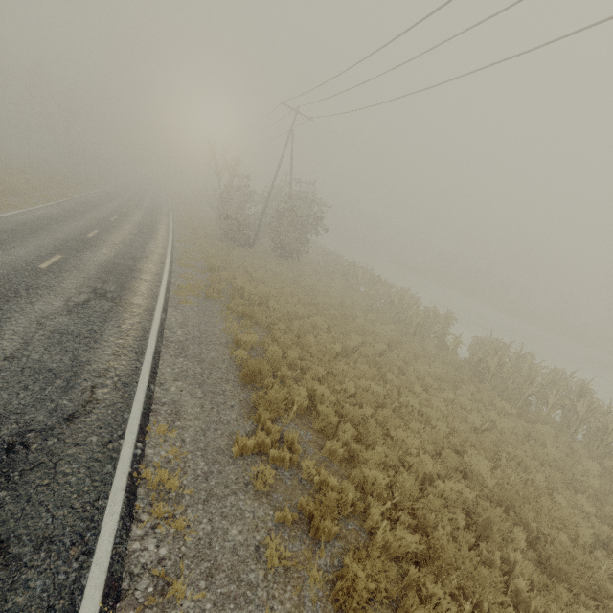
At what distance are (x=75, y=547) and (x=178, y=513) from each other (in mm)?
1199

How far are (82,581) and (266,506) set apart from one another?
238 centimetres

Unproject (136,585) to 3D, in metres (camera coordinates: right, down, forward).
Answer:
(-1.92, 3.15, 3.46)

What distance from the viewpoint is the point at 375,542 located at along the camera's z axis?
4.76 m

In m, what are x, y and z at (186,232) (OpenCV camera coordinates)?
(-10.17, -6.28, 25.94)

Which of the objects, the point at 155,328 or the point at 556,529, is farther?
the point at 155,328

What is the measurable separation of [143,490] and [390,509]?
4.32m

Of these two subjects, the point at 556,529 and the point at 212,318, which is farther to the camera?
the point at 212,318

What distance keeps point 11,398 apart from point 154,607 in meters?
3.98

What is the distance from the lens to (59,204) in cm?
2031

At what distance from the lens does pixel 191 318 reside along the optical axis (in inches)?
412

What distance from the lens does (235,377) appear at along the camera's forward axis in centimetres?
793

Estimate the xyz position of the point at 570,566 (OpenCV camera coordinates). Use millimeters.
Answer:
(4399, 4335, 5109)

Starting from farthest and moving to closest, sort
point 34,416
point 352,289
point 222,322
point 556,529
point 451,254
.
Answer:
point 451,254
point 352,289
point 222,322
point 556,529
point 34,416

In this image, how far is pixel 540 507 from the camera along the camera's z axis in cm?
622

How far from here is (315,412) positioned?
282 inches

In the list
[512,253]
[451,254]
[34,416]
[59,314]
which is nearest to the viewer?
[34,416]

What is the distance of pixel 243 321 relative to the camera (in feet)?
36.4

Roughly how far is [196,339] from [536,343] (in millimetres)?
30896

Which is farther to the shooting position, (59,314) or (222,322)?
(222,322)

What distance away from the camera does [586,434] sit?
10469 millimetres

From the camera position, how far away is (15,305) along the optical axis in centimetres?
752

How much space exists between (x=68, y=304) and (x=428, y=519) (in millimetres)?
9894
